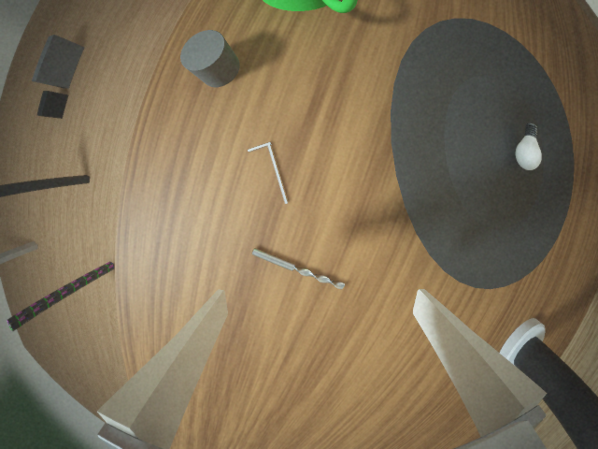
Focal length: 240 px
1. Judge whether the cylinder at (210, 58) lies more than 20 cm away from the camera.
No.
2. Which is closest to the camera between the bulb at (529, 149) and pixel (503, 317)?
the bulb at (529, 149)
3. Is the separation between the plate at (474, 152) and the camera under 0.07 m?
No.
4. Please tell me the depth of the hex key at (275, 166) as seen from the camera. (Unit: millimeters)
Somewhere near 174 mm.
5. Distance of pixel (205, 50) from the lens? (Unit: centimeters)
12 cm from the camera.
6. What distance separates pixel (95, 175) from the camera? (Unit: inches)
It's 43 in away.
